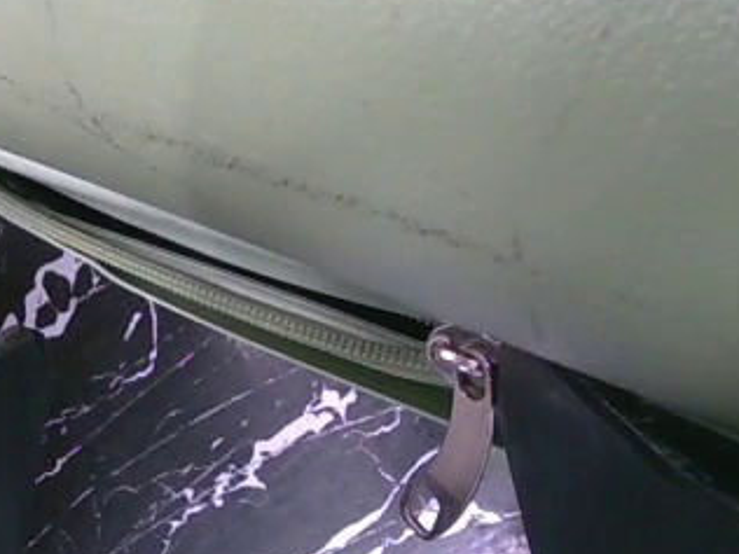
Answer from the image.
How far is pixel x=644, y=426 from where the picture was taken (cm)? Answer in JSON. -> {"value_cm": 10.4}
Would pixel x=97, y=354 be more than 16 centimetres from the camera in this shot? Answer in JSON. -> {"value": true}
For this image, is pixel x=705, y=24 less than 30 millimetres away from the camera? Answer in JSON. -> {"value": false}
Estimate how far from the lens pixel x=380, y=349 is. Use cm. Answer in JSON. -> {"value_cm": 15.4}
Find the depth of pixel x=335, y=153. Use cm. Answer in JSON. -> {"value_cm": 8.7}
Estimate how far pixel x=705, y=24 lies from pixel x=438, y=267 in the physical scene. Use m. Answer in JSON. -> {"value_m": 0.038}
